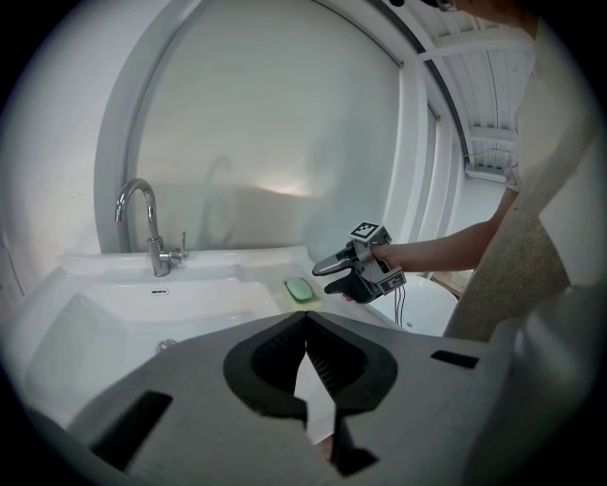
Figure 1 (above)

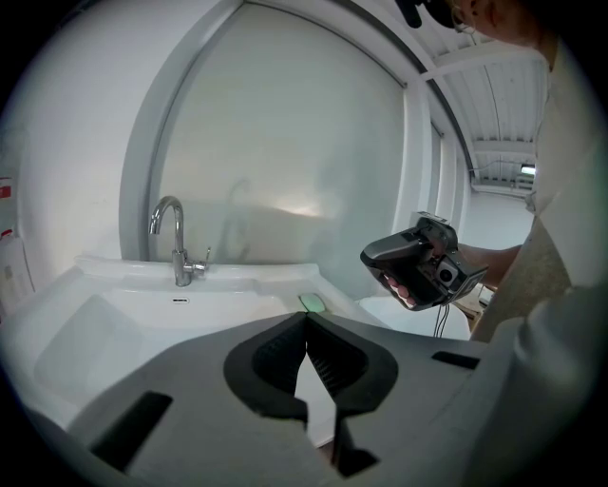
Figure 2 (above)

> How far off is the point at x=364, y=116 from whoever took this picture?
Close to 0.711 meters.
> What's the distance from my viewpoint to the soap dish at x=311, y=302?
It's 0.406 meters away.
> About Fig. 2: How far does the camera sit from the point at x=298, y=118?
0.565 meters or so.
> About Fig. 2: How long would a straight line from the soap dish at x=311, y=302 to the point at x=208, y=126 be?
Roughly 0.768 meters in a straight line.
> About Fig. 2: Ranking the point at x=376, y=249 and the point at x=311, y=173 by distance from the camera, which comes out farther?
The point at x=311, y=173 is farther.
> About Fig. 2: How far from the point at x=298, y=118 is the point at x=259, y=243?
About 0.632 meters.
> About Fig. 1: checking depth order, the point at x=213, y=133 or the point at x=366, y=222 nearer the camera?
Closer: the point at x=366, y=222
